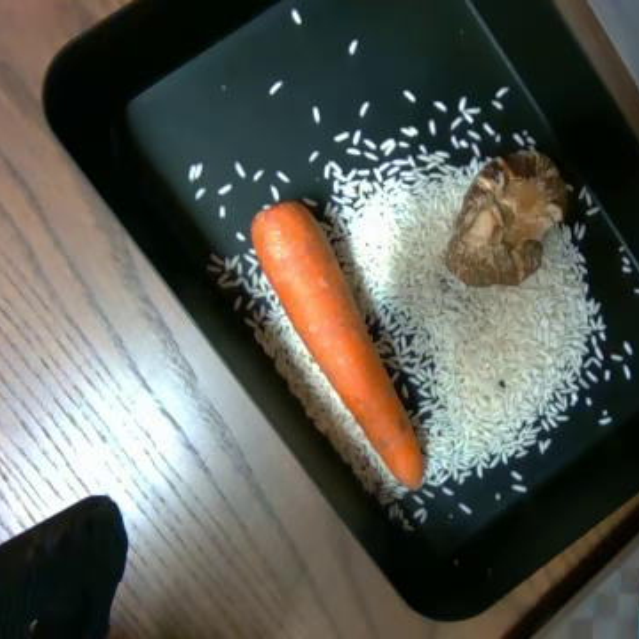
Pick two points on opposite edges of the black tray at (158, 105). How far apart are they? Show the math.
Physical size ≈ 19.3 cm
Edges: (227, 362), (606, 92)
Size in pixels = √((606 - 227)² + (362 - 92)²) = 465 px
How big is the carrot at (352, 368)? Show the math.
Physical size ≈ 13.2 cm
Edges: (272, 208), (411, 486)
Size in pixels = √((411 - 272)² + (486 - 208)²) = 311 px
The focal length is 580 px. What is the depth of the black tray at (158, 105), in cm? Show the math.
Depth = focal length × physical size / size in pixels = 580 × 19.3 / 465 = 24.1 cm
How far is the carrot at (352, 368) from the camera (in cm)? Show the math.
Depth = focal length × physical size / size in pixels = 580 × 13.2 / 311 = 24.6 cm
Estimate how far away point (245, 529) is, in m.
0.261
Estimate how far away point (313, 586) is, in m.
0.267
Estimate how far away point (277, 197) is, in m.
0.252
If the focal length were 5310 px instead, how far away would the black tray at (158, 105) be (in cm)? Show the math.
Depth = focal length × physical size / size in pixels = 5310 × 19.3 / 465 = 220.4 cm
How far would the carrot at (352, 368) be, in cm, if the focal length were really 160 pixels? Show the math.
Depth = focal length × physical size / size in pixels = 160 × 13.2 / 311 = 6.8 cm
